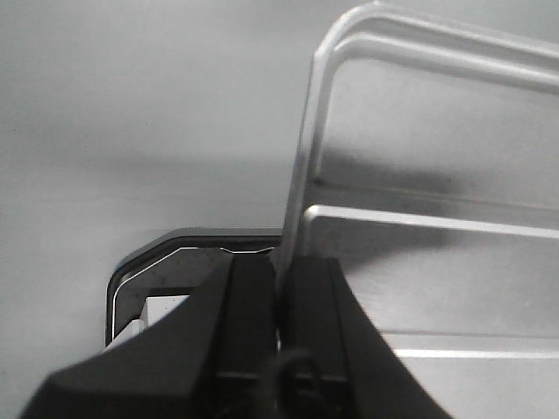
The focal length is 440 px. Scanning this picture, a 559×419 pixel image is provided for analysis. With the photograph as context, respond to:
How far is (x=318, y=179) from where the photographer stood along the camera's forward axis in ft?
0.431

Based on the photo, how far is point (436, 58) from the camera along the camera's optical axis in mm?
129

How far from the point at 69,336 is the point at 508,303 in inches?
39.01

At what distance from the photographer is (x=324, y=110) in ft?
0.412

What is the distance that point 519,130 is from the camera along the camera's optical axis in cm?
14.1

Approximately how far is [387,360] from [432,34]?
9.4 centimetres

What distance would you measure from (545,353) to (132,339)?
0.521 ft

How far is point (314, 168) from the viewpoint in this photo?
130 mm

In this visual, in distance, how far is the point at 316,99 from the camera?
0.411 ft

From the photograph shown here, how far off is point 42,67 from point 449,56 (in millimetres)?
898

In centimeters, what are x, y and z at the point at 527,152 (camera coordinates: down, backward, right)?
(-1.9, -14.5, 8.1)

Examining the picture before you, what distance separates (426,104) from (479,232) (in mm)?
44

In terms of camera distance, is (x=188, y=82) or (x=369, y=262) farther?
(x=188, y=82)

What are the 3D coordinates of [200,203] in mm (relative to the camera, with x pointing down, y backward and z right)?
(-12, -942, -171)

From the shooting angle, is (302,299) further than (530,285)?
No

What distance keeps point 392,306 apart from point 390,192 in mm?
37

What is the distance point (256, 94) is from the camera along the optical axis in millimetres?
910

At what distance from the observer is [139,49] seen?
0.844 metres

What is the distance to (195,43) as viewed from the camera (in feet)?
2.821

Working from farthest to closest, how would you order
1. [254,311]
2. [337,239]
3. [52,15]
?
[52,15] → [337,239] → [254,311]

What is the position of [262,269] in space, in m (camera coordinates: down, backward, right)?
(0.015, -0.110, -0.004)

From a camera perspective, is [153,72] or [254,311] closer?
[254,311]

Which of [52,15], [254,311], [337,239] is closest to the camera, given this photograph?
[254,311]
